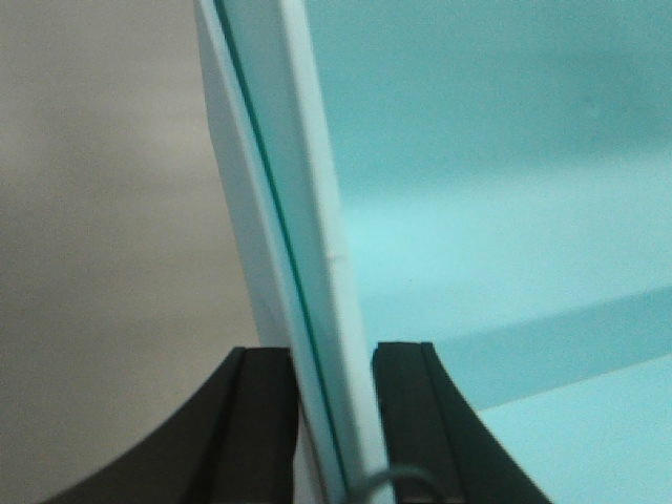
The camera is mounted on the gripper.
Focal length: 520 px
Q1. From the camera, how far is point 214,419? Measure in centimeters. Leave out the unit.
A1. 8.0

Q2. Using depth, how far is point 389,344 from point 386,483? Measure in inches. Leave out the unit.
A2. 1.1

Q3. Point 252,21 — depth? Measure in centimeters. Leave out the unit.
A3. 9.6

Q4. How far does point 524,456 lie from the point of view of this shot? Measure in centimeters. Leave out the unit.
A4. 22.0

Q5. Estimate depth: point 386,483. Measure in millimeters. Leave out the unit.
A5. 73

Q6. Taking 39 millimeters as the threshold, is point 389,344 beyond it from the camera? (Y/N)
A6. Y.

